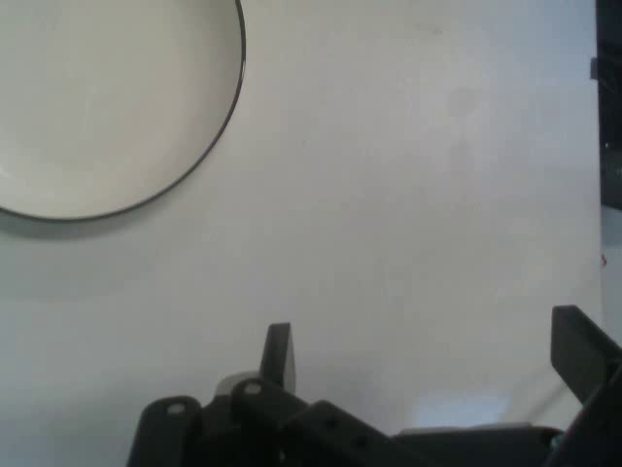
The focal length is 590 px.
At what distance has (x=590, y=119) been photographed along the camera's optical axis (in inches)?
14.89

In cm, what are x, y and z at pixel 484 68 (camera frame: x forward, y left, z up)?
(36.8, -10.7, 10.2)

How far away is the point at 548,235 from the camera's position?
376 millimetres

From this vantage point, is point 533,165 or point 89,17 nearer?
point 89,17

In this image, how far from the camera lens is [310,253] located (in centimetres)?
35.6

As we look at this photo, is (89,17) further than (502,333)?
No

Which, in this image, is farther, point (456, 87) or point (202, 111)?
point (456, 87)

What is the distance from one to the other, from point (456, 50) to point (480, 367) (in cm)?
19.8

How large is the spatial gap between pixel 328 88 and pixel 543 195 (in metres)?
0.15

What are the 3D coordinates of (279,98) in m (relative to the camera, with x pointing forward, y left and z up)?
(0.353, 0.019, 0.081)

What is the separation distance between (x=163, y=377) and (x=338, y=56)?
218mm

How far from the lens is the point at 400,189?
36.3 centimetres

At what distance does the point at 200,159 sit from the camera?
1.066 feet

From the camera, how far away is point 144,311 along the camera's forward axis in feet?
1.14

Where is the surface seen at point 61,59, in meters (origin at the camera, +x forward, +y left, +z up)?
(0.330, 0.139, 0.096)

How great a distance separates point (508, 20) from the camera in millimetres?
370

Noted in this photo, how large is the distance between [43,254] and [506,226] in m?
0.28

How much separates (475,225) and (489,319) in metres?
0.06

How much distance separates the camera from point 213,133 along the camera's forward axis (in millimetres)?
331

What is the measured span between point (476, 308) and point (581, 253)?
0.08 m

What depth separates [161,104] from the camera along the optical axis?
0.34 metres
